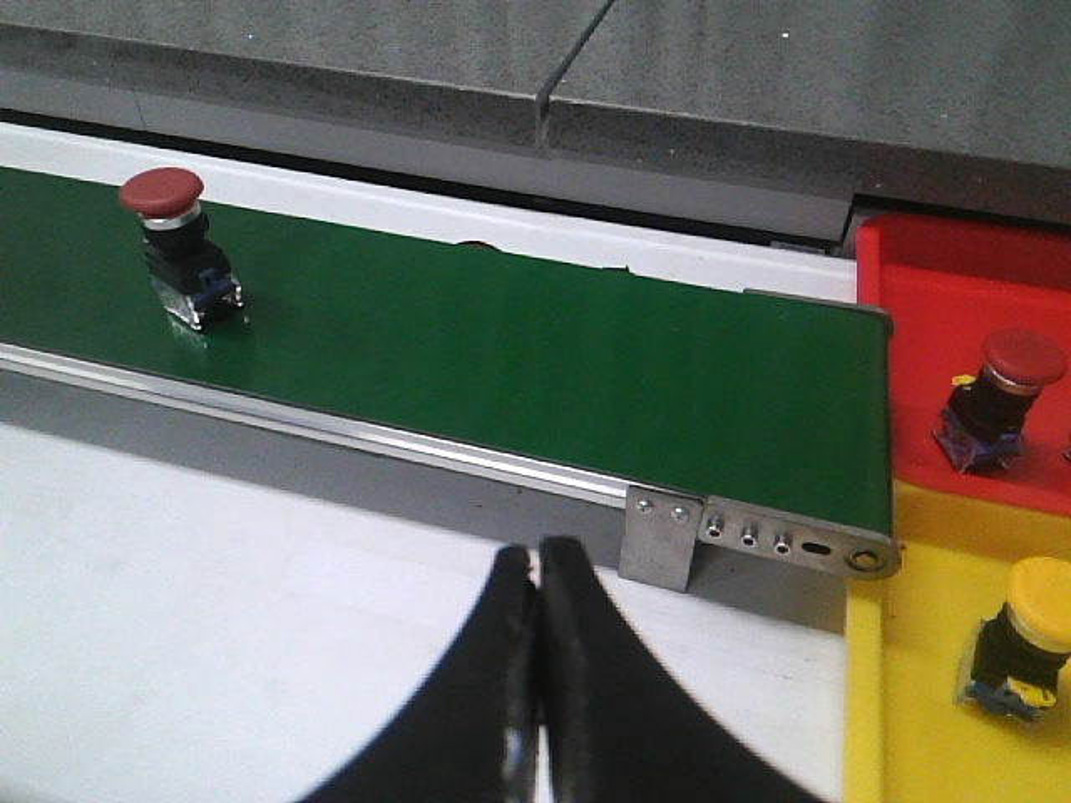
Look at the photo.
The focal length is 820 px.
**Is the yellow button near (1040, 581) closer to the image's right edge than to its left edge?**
yes

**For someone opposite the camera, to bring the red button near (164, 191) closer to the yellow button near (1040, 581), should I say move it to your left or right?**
left

